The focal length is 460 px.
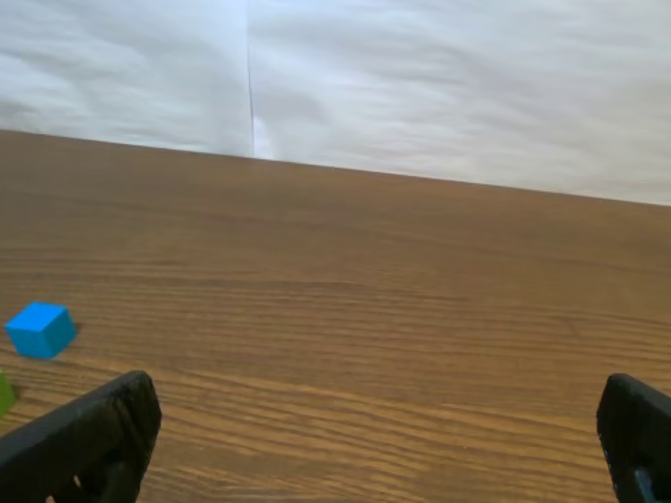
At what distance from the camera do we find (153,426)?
4.03 inches

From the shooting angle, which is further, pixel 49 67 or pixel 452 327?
pixel 49 67

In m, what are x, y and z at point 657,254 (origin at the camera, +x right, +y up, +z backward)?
(0.359, -0.004, -0.477)

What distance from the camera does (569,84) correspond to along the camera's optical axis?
530 millimetres

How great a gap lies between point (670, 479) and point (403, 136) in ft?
1.87

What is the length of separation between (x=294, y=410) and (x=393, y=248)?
8.77 inches

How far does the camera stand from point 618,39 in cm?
49.5

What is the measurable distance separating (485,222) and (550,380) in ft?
0.79

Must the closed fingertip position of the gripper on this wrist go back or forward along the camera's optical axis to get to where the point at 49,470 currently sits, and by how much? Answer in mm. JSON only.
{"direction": "back", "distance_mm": 25}

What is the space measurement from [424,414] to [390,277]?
15.6 cm

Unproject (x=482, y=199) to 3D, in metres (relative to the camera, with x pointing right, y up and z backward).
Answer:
(0.192, 0.068, -0.581)

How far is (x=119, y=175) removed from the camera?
59.7 centimetres

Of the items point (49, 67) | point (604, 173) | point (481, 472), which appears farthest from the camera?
point (49, 67)

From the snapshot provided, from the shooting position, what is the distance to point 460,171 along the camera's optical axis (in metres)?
0.62

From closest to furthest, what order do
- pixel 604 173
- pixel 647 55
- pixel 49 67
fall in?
pixel 647 55 → pixel 604 173 → pixel 49 67

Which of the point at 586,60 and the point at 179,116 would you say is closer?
the point at 586,60

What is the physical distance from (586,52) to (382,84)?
0.796 ft

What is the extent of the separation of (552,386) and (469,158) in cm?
36.4

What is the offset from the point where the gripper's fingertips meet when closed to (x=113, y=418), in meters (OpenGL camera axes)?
(-0.050, 0.000, 0.010)

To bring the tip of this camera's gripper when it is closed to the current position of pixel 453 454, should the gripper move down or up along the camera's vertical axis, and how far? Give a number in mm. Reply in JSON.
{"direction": "down", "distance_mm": 92}

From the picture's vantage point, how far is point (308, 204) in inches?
21.53

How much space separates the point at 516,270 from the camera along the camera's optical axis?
445mm

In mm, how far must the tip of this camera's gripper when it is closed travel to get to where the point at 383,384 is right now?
230

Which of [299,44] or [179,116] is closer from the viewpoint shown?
[299,44]

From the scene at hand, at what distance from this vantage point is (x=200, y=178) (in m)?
0.60

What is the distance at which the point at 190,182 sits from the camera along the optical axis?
0.59m

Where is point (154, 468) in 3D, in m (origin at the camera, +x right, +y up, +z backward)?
(-0.100, -0.122, -0.263)
